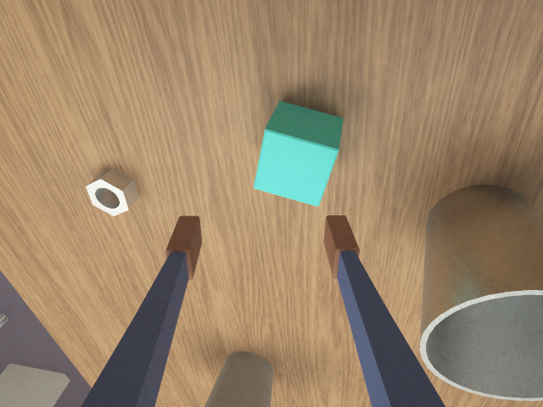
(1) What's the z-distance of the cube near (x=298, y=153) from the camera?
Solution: 0.199 m.
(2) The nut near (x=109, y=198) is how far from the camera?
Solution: 0.301 m.
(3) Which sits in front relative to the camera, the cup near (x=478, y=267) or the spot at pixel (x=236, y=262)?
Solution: The cup near (x=478, y=267).
